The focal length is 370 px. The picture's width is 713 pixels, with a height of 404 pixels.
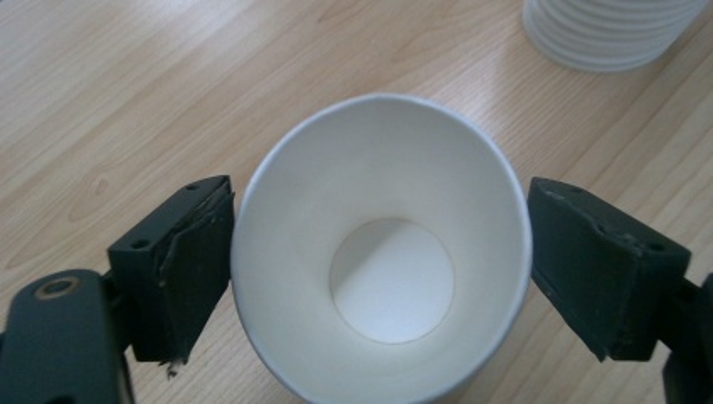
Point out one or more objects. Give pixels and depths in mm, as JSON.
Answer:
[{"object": "paper cup", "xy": [382, 253], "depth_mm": 152}]

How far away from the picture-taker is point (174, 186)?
0.193 m

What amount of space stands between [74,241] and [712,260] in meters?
0.293

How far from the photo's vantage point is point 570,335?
14.2 cm

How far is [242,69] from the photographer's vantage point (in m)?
0.213

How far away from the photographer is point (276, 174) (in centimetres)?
9.6

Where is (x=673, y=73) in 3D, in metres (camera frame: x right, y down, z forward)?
(0.150, -0.061, 0.172)

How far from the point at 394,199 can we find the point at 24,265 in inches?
7.86

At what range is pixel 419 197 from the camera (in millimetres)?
130

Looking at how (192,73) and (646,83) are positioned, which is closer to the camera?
(646,83)

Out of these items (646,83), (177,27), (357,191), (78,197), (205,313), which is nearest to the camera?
(205,313)

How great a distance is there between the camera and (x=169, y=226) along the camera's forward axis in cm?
7.1

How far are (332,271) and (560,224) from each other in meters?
0.092

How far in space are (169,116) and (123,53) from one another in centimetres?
6.7

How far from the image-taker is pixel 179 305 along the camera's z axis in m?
0.070

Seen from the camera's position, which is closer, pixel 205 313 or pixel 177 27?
pixel 205 313

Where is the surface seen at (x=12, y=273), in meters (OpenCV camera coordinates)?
(-0.180, 0.037, 0.190)

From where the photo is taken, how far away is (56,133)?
0.716 feet
